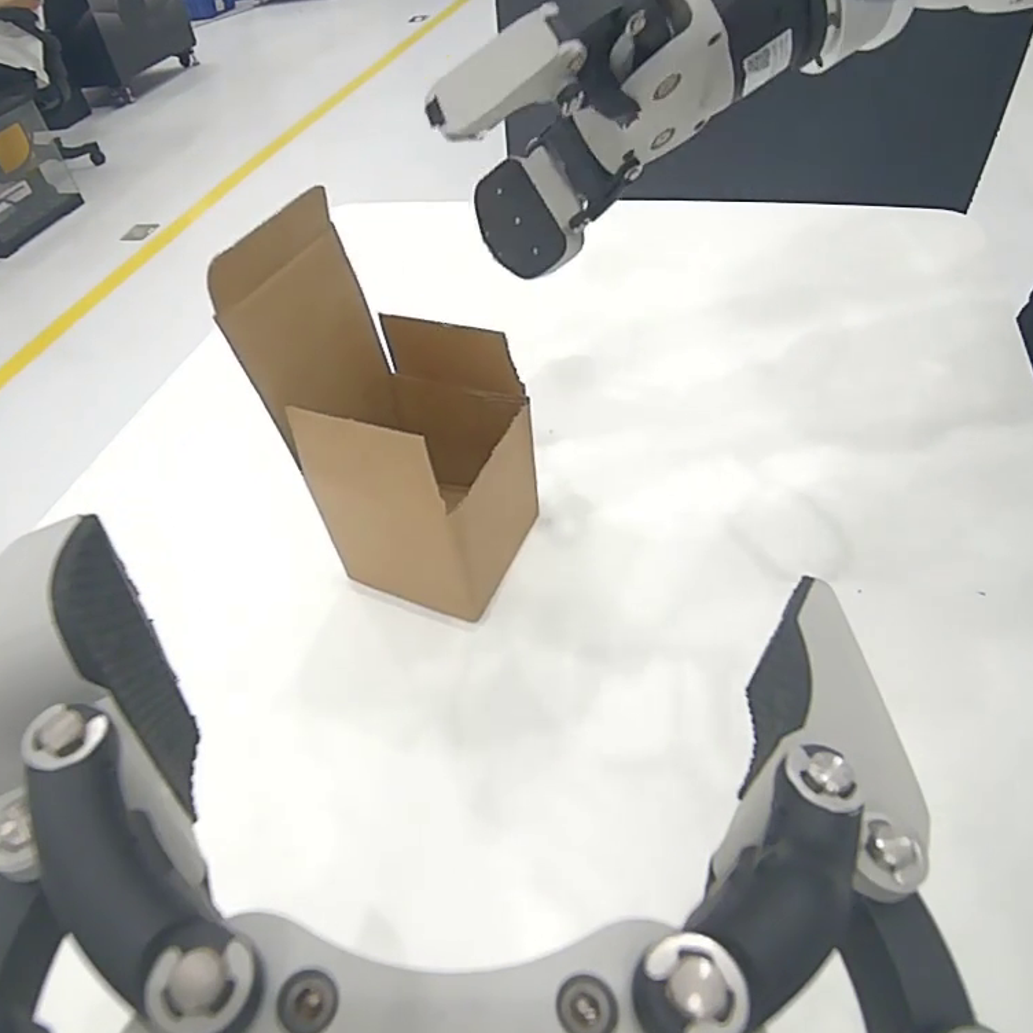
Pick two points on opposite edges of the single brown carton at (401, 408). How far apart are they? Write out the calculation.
Real size ≈ 20.2 cm
Edge pixels: (293, 201), (497, 591)
Size in the image = √((497 − 293)² + (591 − 201)²) = 440 px
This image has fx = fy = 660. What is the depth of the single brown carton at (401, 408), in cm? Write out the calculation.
Depth = focal length × real size ÷ size in the image = 660 × 20.2 ÷ 440 = 30.3 cm
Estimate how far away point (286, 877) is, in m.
0.272
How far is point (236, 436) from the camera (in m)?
0.465
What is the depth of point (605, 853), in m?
0.259
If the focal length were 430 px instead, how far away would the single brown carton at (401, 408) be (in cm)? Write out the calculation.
Depth = focal length × real size ÷ size in the image = 430 × 20.2 ÷ 440 = 19.7 cm
